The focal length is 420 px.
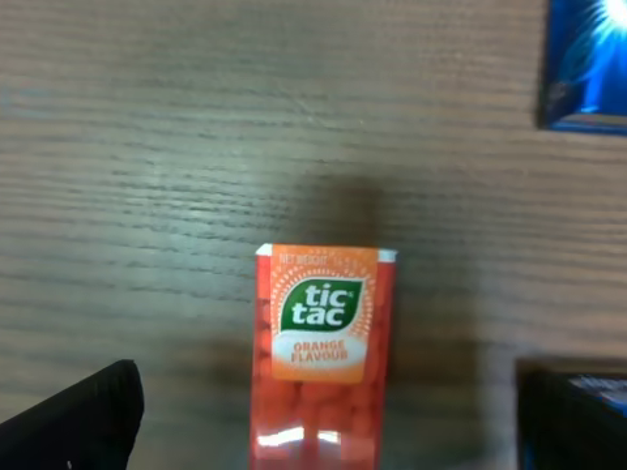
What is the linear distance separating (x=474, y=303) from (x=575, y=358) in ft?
0.125

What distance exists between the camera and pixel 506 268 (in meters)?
0.133

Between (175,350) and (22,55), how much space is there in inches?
3.87

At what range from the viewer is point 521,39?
0.132 meters

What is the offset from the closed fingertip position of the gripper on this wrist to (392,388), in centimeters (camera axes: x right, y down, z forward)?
(2.3, 1.2, 3.6)

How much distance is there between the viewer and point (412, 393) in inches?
5.21

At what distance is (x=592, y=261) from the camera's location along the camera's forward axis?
13.4cm

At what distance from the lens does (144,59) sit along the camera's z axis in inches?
4.99

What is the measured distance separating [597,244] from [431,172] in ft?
0.195

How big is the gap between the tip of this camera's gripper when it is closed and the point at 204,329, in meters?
0.049

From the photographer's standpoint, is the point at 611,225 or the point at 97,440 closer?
the point at 97,440

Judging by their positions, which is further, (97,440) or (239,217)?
(239,217)

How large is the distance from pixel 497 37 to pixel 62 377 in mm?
170

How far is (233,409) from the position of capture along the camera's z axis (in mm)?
130

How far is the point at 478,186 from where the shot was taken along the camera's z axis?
132 mm

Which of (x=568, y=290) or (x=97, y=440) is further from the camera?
(x=568, y=290)

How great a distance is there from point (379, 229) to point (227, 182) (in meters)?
0.048

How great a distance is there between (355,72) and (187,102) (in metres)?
0.052

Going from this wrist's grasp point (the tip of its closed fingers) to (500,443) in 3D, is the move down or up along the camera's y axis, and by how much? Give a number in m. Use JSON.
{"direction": "down", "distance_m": 0.031}

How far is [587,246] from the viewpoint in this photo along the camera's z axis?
134mm

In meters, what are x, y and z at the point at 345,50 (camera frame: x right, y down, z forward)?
(0.010, -0.057, 0.129)

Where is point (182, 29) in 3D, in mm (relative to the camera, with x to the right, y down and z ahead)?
(-39, -62, 127)

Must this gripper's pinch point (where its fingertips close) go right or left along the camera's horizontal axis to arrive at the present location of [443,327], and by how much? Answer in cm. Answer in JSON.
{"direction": "right", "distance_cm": 3.9}

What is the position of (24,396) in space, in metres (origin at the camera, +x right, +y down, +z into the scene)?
(-0.086, 0.048, 0.127)

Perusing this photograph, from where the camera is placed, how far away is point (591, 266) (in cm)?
13.4
